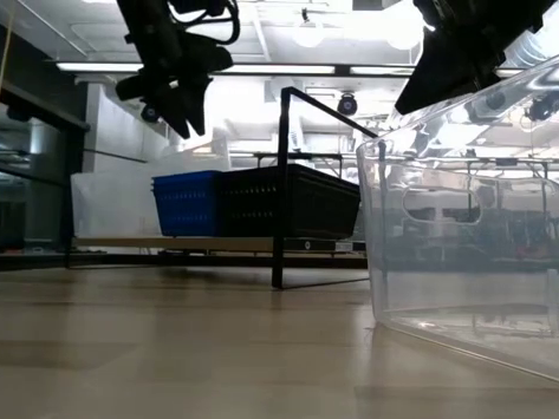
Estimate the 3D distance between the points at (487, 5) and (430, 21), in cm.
9.2
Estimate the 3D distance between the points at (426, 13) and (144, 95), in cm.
38.4
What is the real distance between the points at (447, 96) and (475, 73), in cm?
4.6
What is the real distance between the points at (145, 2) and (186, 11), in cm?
5.7
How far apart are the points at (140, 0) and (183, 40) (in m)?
0.066
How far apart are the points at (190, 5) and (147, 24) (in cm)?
6.7
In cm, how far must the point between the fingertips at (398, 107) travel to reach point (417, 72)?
3.9
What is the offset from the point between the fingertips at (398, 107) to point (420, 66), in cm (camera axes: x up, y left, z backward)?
3.5, -1.7, 2.2
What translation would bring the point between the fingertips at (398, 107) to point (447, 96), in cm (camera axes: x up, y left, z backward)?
0.8, -4.6, 1.3
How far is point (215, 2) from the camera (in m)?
0.527
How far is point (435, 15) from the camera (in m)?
0.408
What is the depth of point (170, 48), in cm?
49.5
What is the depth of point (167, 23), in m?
0.490
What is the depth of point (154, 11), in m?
0.477
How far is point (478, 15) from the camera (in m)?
0.308
